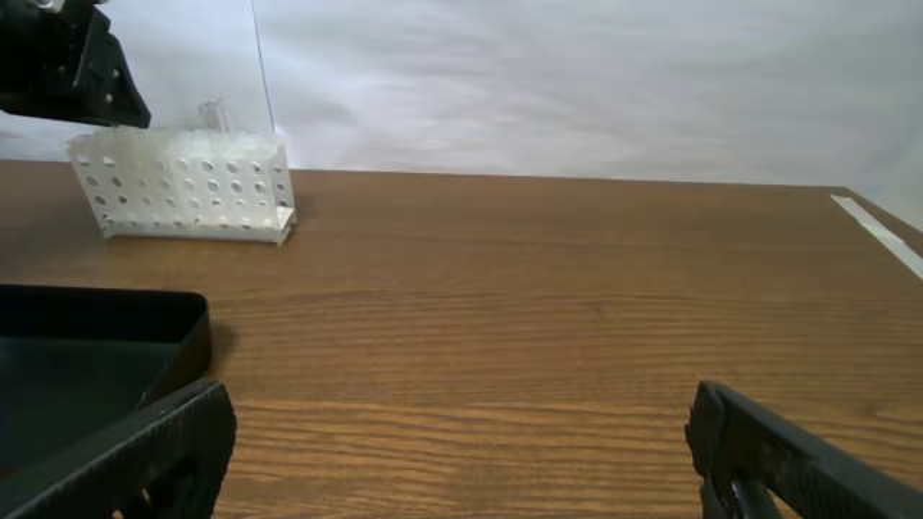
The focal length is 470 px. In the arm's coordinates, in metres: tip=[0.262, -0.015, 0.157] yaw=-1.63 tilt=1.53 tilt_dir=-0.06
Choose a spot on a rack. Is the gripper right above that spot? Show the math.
Rack: at (180, 189)
Going straight down, the gripper lands: below the picture
Offset right in the picture ≈ -0.260 m
Offset up in the picture ≈ 0.331 m
Picture right, in the arm's axes = (cos(yaw), sin(yaw)) = (cos(-1.63), sin(-1.63)) = (-0.059, -0.998)
Picture up, in the arm's axes = (-sin(yaw), cos(yaw)) = (0.998, -0.059)
Move = offset right · picture right + offset up · picture up = -0.260 · (-0.059, -0.998) + 0.331 · (0.998, -0.059) = (0.346, 0.240) m
New position = tip + move = (0.262, -0.015) + (0.346, 0.240) = (0.608, 0.225) m
Length of the move = √(0.346² + 0.240²) = 0.421 m
Lined up (within 0.02 m)? 0.421 ≥ 0.02, so no
